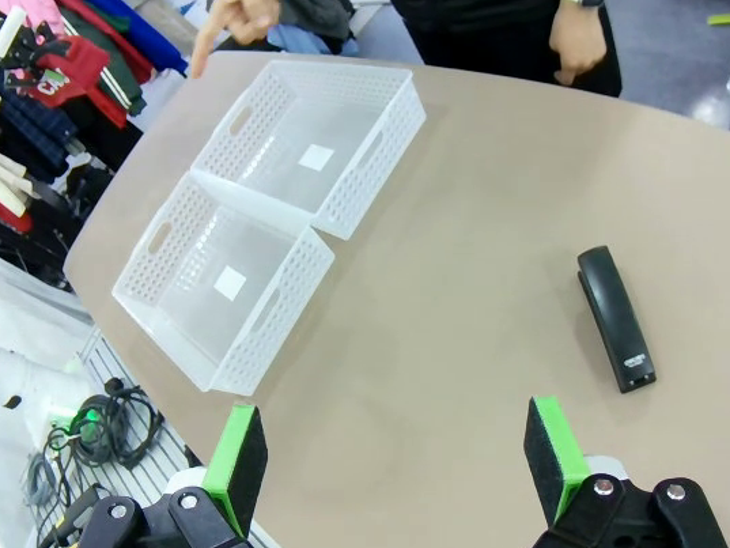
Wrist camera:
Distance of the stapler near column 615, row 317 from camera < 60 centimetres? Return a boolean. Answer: true
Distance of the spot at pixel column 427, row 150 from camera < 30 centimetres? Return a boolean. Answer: false
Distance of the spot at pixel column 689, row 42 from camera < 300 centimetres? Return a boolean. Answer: true
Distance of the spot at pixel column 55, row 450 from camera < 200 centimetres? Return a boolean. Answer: true
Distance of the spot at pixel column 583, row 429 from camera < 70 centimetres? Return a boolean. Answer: true
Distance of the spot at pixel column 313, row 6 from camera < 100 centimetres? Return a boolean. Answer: false
